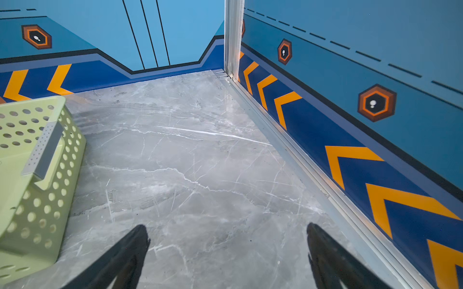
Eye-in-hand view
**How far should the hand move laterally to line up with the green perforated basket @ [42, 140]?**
Left: 21.4 cm

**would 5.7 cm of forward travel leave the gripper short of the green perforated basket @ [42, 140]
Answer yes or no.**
Yes

